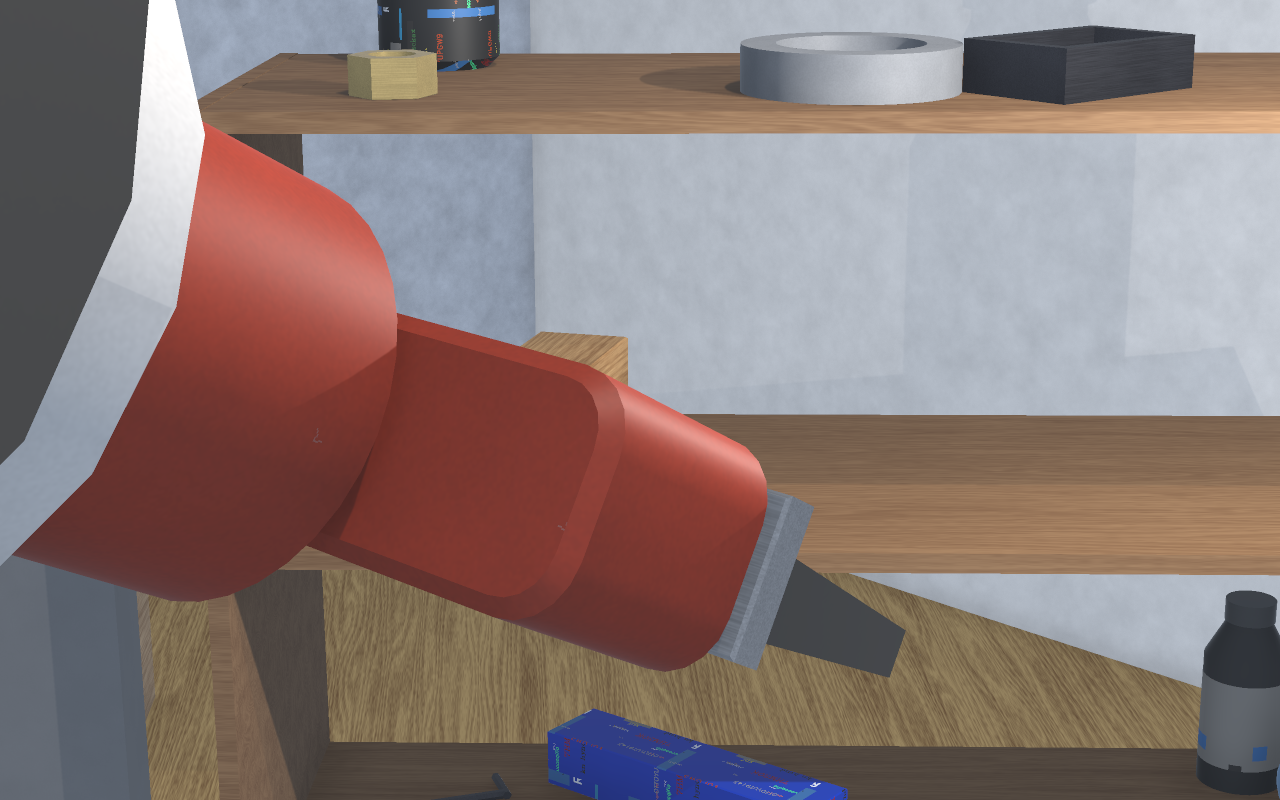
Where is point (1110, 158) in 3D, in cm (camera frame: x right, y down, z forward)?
(68.0, -34.9, 310.4)

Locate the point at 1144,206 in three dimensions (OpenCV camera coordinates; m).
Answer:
(0.722, -0.277, 3.077)

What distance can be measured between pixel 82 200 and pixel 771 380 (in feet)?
11.585

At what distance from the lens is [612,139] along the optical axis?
12.708ft

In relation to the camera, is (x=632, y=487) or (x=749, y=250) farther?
(x=749, y=250)

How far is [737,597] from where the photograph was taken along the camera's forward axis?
0.244m

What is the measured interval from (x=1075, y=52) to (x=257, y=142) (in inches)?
17.04

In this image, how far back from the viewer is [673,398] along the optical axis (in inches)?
152.85

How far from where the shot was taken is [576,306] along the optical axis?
403.2 cm

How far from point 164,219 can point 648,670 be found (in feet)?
10.075

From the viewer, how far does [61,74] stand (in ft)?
0.549

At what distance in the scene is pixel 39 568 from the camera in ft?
4.080

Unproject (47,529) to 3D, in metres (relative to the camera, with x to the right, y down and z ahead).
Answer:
(-0.059, 0.013, 0.216)

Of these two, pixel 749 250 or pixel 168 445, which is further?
pixel 749 250

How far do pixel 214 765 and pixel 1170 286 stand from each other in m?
1.497

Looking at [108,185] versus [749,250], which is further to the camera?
[749,250]

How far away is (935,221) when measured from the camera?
11.033 ft

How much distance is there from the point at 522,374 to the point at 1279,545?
916mm

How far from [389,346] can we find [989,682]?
302.8 centimetres

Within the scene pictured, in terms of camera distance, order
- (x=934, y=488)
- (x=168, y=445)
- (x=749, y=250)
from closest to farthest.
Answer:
(x=168, y=445), (x=934, y=488), (x=749, y=250)

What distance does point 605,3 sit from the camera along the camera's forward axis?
382.1cm

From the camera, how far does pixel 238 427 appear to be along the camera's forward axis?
218 mm

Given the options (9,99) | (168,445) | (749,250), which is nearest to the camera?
(9,99)
